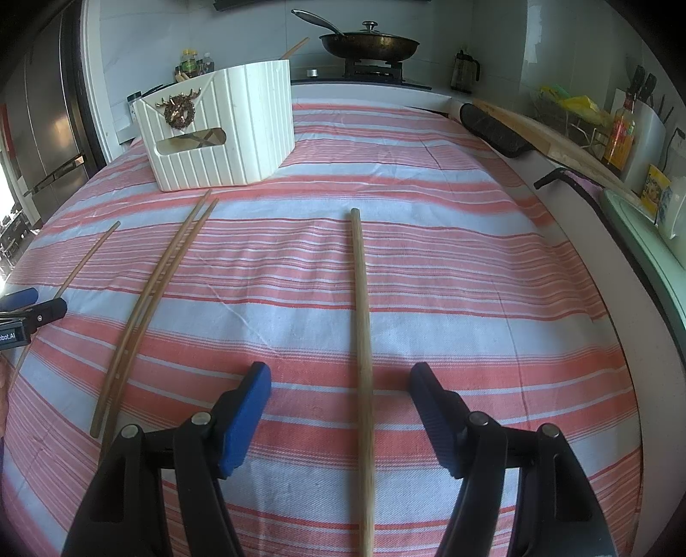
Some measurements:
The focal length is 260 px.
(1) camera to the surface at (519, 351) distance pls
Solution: 12.4 cm
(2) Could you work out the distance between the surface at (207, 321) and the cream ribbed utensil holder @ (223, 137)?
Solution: 17.7 cm
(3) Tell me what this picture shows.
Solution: It shows several thin wooden sticks and a white ribbed container on a table with a striped cloth, with your gripper's jaws in front and a kitchen behind.
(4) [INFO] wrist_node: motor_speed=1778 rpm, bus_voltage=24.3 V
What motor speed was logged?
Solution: The logged motor speed was 1778 rpm.
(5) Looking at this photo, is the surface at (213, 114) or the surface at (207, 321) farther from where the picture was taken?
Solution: the surface at (213, 114)
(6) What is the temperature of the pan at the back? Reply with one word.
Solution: Unknown
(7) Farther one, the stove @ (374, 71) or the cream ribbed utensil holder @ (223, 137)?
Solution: the stove
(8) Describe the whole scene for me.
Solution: You are in a kitchen, facing a table covered by a red, white and pale blue striped cloth. Thin wooden sticks lie on it near a white ribbed container, and part of another dark gripper shows at the left edge. Behind the table there is a pan on a stove, and bottles and other kitchen items stand around the counter.
